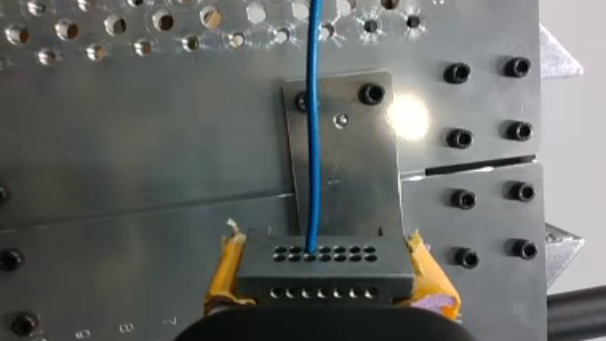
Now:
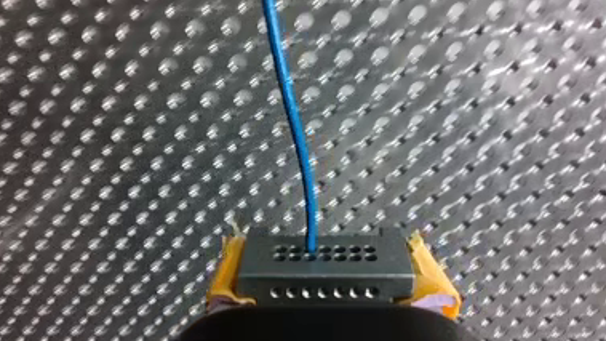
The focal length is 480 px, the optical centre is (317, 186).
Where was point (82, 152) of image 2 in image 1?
out of view
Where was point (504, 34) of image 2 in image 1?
out of view
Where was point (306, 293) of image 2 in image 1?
moved
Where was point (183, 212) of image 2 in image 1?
out of view
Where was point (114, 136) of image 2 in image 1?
out of view
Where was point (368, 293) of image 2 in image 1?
moved
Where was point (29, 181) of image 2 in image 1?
out of view
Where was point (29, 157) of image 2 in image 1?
out of view
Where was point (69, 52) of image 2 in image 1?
out of view
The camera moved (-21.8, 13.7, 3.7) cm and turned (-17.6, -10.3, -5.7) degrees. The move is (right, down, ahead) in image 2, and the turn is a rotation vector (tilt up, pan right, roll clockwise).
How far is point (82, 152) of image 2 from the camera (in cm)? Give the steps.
In image 1: out of view, so can't triangulate
Depth ≈ 30.6 cm
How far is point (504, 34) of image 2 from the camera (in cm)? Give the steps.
In image 1: out of view, so can't triangulate
Depth ≈ 25.4 cm
